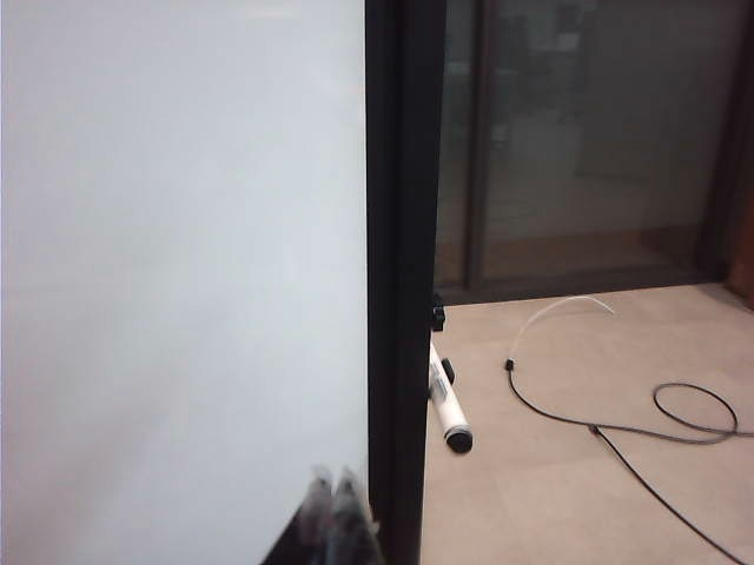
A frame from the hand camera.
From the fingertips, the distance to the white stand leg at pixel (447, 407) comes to 9.2 inches.
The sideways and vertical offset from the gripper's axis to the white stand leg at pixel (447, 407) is 1.7 inches to the right and 6.0 inches down.
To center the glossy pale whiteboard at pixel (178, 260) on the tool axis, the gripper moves 4.3 inches to the left and 2.5 inches down.
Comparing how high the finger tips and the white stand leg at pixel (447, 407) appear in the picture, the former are lower.
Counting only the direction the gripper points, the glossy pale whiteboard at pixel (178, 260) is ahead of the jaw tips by 7.6 inches.
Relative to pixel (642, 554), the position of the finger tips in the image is higher.
